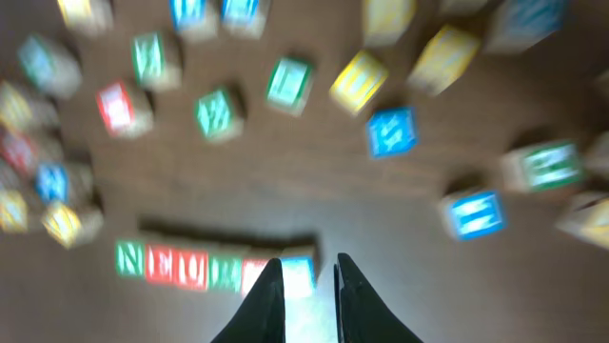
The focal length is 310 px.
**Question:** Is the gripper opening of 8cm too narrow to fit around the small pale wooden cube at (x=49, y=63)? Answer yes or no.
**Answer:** no

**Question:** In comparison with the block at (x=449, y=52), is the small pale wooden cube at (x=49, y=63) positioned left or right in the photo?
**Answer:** left

